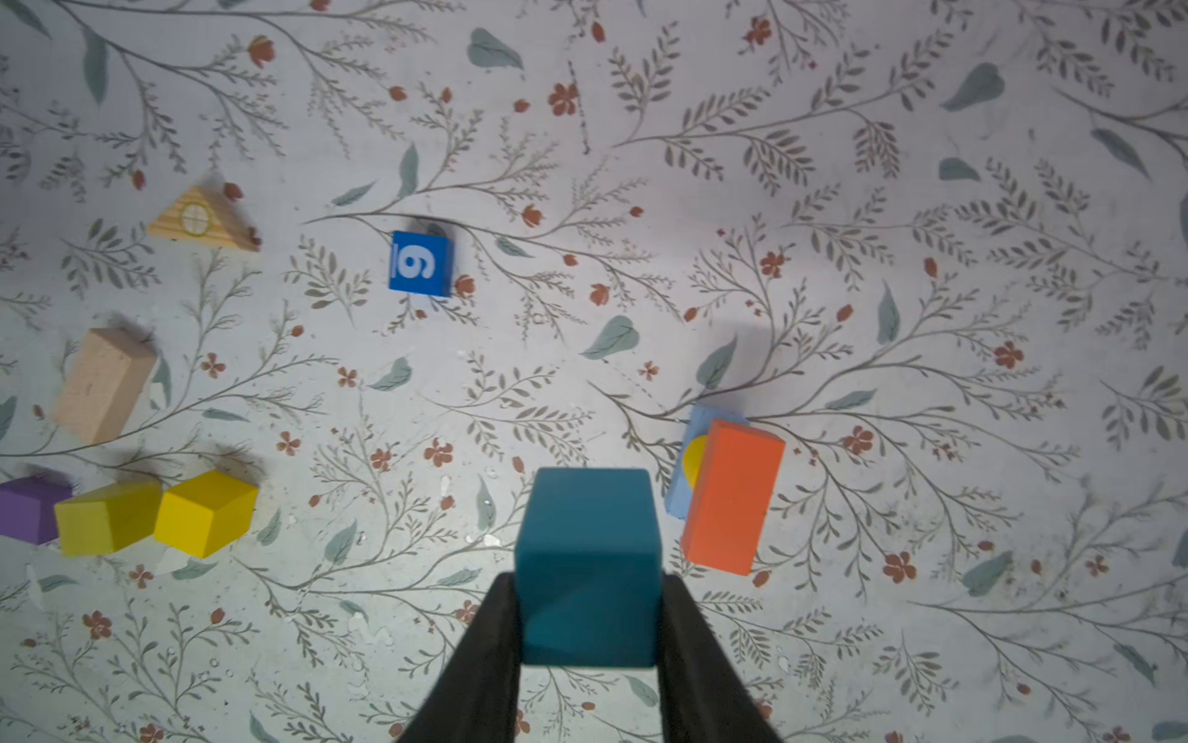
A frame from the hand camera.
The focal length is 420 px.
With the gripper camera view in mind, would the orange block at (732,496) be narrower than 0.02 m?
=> No
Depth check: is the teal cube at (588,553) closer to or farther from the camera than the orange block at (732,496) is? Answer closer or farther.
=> Closer
